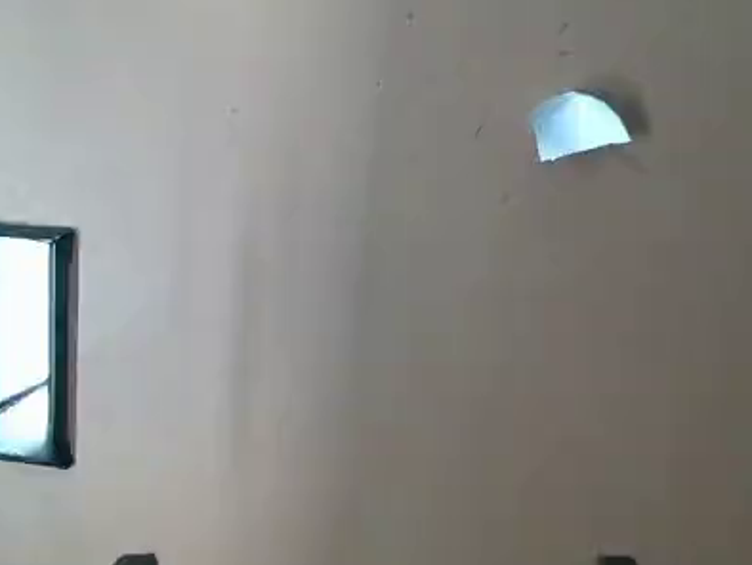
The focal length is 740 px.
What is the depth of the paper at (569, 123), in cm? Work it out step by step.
Physical span ≈ 6.1 cm
Opposite edges: (535, 132), (615, 113)
Span in the image = √((615 - 535)² + (132 - 113)²) = 82 px
Depth = focal length · physical span / span in the image = 740 · 6.1 / 82 = 55.0 cm
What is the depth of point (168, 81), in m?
0.578
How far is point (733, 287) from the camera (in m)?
0.589
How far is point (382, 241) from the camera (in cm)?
59.4
